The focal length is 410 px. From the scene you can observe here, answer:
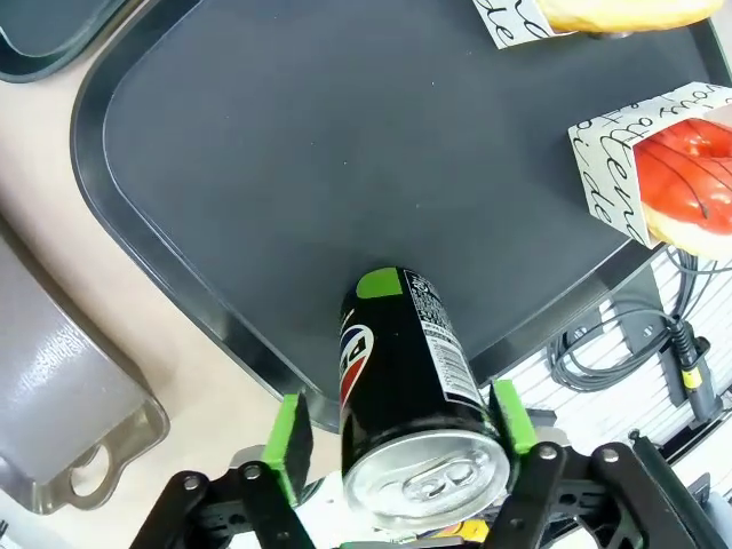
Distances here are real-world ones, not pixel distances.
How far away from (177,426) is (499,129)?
0.867 feet

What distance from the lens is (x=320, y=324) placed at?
8.67 inches

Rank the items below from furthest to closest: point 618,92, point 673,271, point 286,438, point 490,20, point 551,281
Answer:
point 673,271
point 551,281
point 618,92
point 490,20
point 286,438

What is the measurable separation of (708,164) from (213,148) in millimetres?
221

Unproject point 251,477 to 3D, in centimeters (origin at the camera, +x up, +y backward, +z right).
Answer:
(-5.2, -9.9, -3.1)

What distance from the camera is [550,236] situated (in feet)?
0.686

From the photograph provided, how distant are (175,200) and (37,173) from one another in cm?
9.1

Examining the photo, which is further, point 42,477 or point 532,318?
point 42,477

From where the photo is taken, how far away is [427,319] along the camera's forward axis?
16.2cm

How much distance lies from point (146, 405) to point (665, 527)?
0.884 feet

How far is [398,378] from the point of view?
130 mm

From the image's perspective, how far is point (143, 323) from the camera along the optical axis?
0.214 m

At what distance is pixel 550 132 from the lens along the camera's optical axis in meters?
0.185

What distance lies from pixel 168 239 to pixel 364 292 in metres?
0.102

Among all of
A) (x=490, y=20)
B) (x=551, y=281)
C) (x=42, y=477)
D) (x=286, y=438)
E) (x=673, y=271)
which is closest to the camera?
(x=286, y=438)

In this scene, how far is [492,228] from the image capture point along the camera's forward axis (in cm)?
20.5

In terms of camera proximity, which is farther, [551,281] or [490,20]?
[551,281]

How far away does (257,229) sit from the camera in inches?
7.69

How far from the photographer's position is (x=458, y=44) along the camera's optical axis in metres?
0.164

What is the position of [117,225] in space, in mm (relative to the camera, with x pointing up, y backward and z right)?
(27, -182, -125)

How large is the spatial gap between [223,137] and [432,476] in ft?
0.532

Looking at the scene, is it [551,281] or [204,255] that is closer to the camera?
[204,255]

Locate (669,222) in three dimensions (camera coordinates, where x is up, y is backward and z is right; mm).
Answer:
(24, -138, 126)
